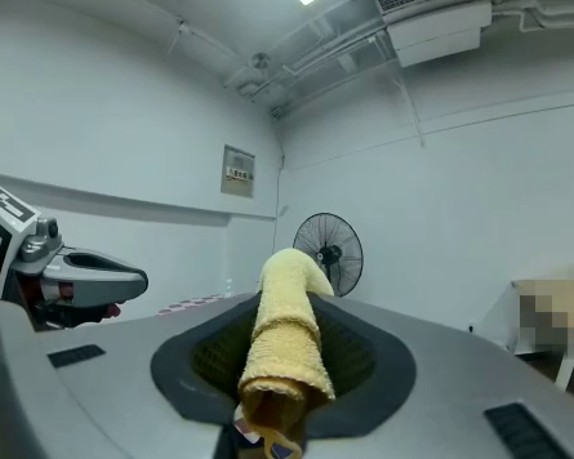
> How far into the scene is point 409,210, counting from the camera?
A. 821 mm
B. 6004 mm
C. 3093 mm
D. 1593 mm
D
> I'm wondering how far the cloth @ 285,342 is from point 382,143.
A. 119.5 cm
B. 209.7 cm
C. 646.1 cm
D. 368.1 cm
B
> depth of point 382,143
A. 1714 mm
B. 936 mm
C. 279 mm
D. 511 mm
A
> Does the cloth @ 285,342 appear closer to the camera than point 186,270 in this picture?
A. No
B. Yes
B
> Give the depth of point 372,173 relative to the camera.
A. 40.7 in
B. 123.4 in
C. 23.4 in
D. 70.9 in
D
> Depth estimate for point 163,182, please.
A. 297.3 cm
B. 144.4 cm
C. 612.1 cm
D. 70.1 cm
B
